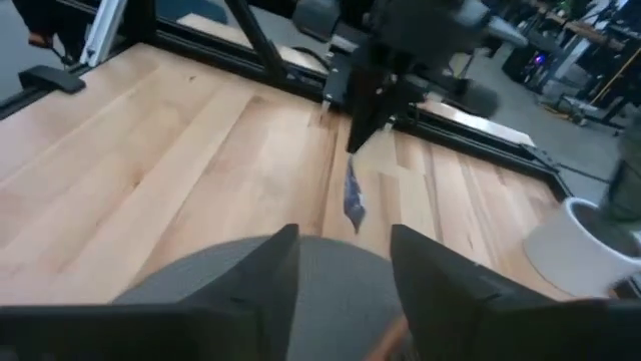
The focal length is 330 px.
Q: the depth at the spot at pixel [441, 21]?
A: 0.197 m
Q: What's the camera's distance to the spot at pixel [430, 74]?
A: 0.262 m
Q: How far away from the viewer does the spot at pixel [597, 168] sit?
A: 3.045 m
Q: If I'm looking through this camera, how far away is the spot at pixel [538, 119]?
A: 3.544 m
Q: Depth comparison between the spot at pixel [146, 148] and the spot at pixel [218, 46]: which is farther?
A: The spot at pixel [218, 46]
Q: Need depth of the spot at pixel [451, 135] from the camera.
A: 0.553 m
